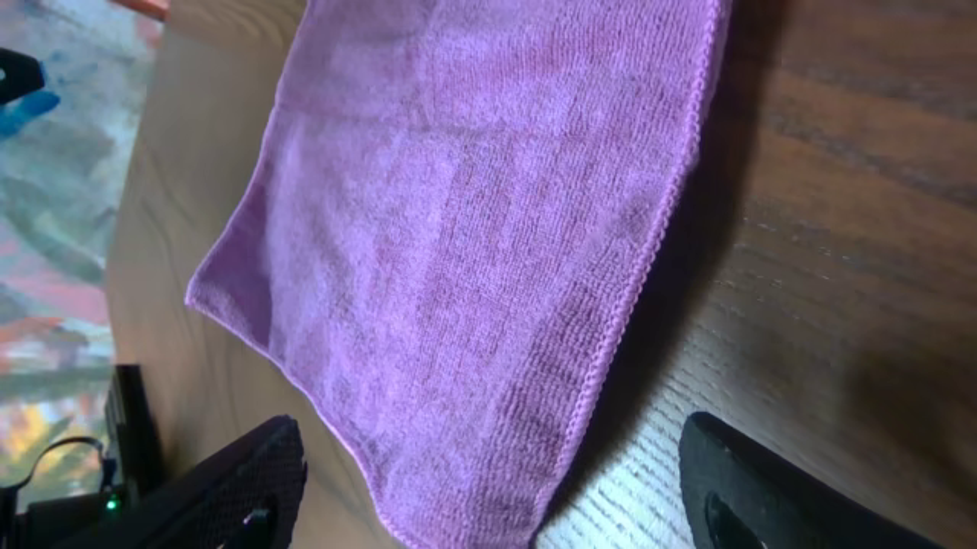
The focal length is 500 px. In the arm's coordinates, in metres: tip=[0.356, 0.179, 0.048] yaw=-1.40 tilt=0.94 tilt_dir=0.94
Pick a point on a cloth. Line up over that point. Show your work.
Cloth: pixel (475, 229)
Going straight down, the gripper lands at: (639, 427)
Gap right in the picture: about -0.063 m
Gap up in the picture: about 0.069 m
Picture right, in the arm's axes = (cos(yaw), sin(yaw)) = (cos(-1.40), sin(-1.40)) = (0.170, -0.985)
Picture up, in the arm's axes = (-sin(yaw), cos(yaw)) = (0.985, 0.170)
Move = gap right * picture right + gap up * picture up = -0.063 * (0.170, -0.985) + 0.069 * (0.985, 0.170) = (0.057, 0.074) m
New position = tip + move = (0.356, 0.179) + (0.057, 0.074) = (0.413, 0.253) m
Distance to move = sqrt(0.057^2 + 0.074^2) = 0.093 m
Lined up before the move (within 0.02 m)? 0.093 >= 0.02, so no
